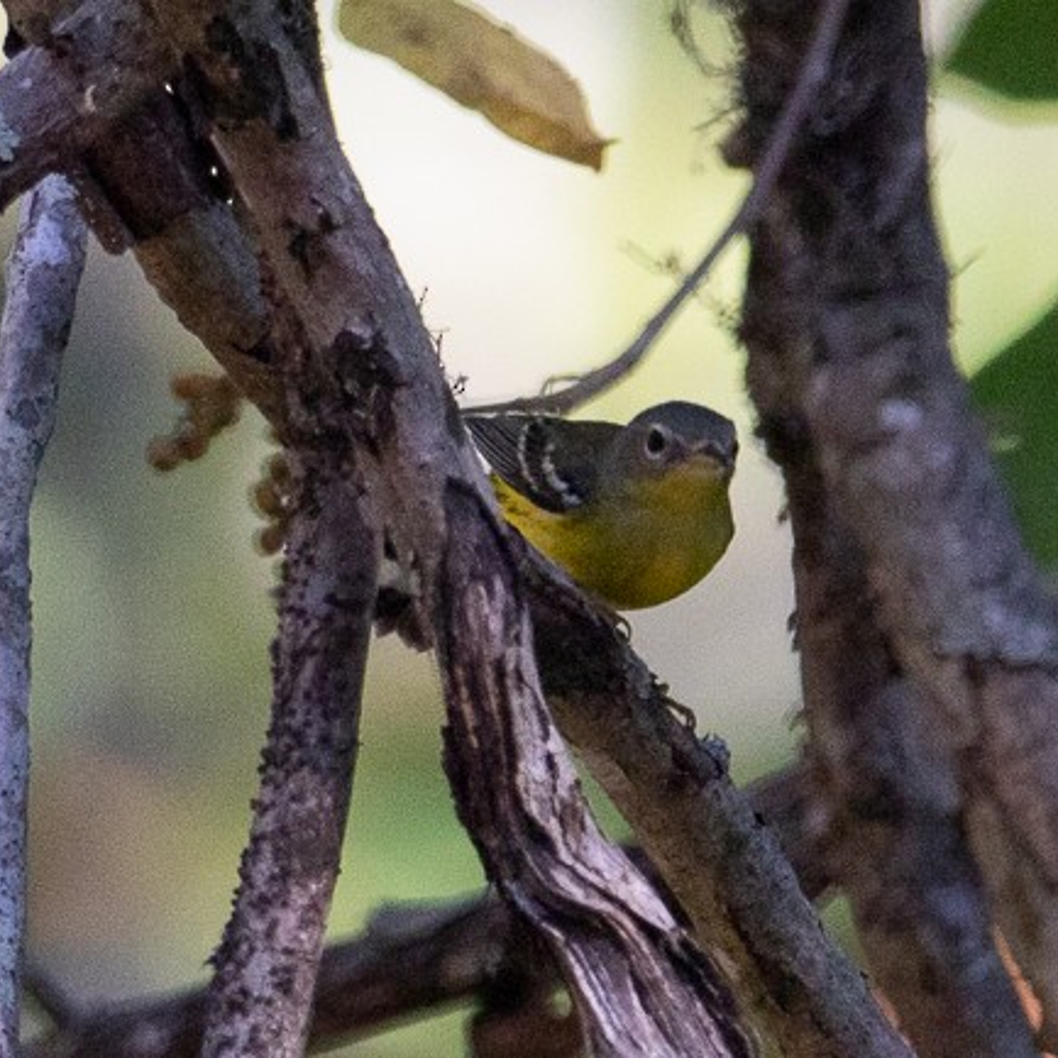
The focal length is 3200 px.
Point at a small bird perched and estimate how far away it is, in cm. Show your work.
Position in the image: (616, 494)
Edge pixels: (477, 448), (734, 524)
Size in pixels = √((734 − 477)² + (524 − 448)²) = 268 px
Real size ≈ 7.1 cm
Depth = focal length × real size / size in pixels = 3200 × 7.1 / 268 = 84.8 cm
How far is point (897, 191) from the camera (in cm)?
68.5
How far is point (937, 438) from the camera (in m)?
0.680
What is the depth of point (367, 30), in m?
0.594
